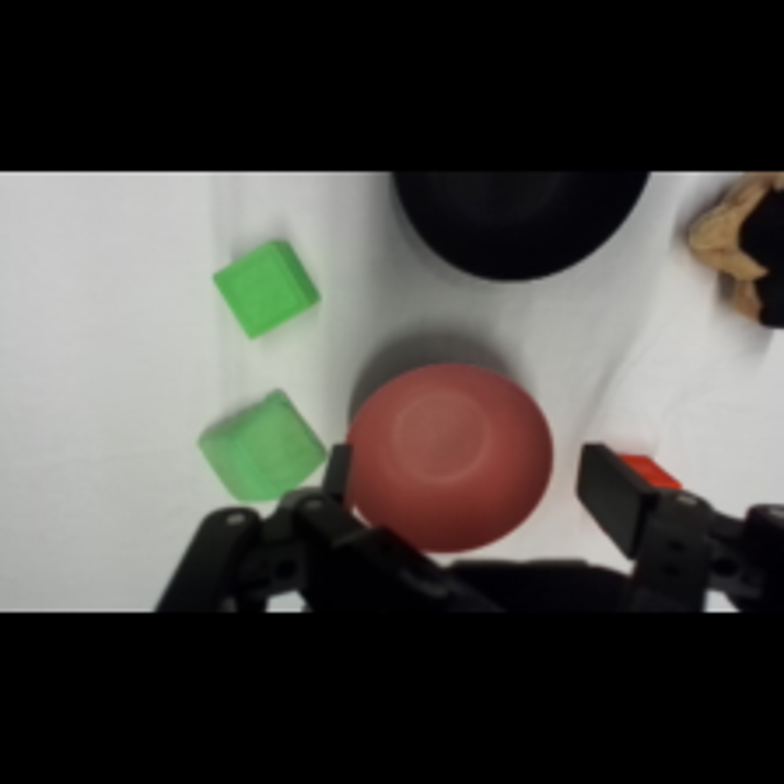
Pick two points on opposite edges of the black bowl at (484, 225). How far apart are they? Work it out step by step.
Actual size: about 14.2 cm
Edge pixels: (414, 225), (621, 225)
Apparent size = 621 - 414 = 207 px
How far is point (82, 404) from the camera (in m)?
0.40
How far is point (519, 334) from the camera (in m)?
0.38
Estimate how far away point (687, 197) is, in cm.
34.1
